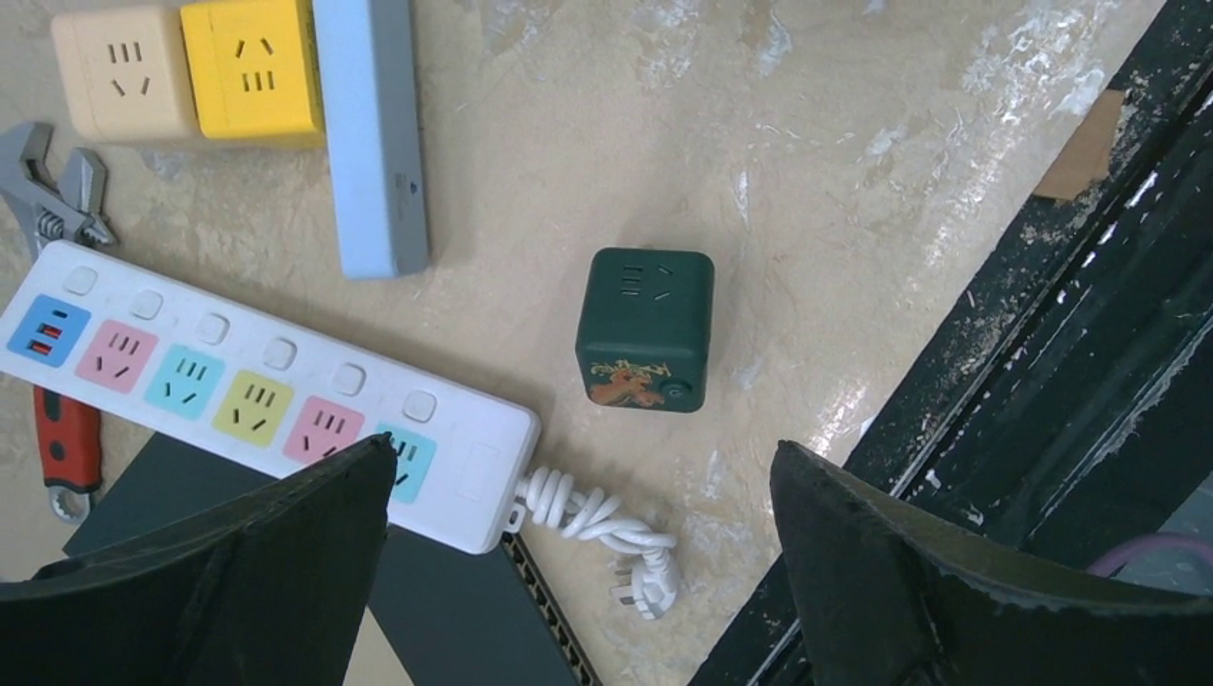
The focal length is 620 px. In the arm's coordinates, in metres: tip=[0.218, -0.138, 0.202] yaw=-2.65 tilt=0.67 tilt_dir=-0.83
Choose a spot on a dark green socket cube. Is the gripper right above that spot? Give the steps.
Dark green socket cube: at (645, 310)
Spot straight below the gripper: (644, 356)
Offset right in the image ≈ -0.002 m
Offset up in the image ≈ 0.018 m
Image right, in the arm's axes = (cos(yaw), sin(yaw)) = (cos(-2.65), sin(-2.65)) = (-0.882, -0.472)
Image up, in the arm's axes = (-sin(yaw), cos(yaw)) = (0.472, -0.882)
Move = offset right × image right + offset up × image up = -0.002 × (-0.882, -0.472) + 0.018 × (0.472, -0.882) = (0.010, -0.015) m
New position = tip + move = (0.218, -0.138) + (0.010, -0.015) = (0.228, -0.153) m
Distance to move = √(0.010² + (-0.015)²) = 0.018 m
Lined up (within 0.02 m)? 0.018 < 0.02, so yes
